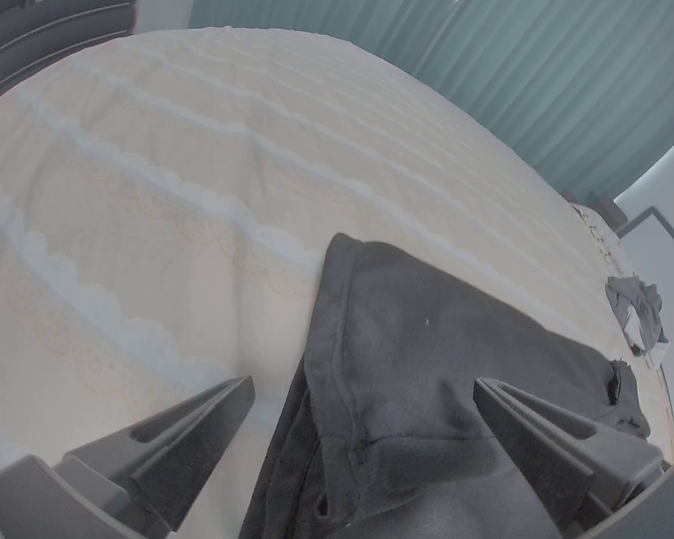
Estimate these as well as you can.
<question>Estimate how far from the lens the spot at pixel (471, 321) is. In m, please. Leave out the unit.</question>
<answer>0.136</answer>
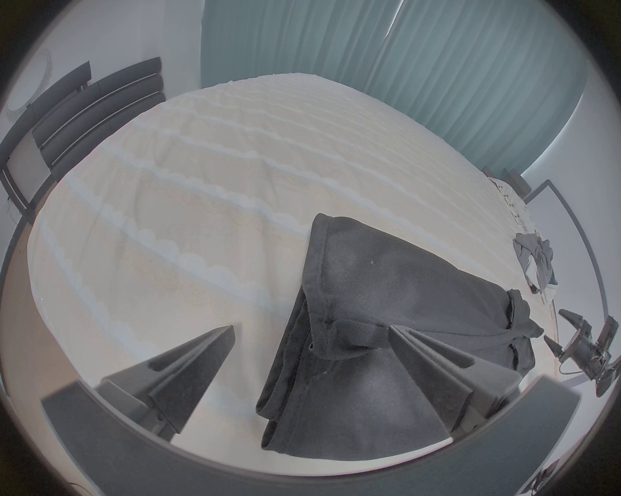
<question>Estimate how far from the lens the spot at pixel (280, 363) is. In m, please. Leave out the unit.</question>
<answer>0.099</answer>
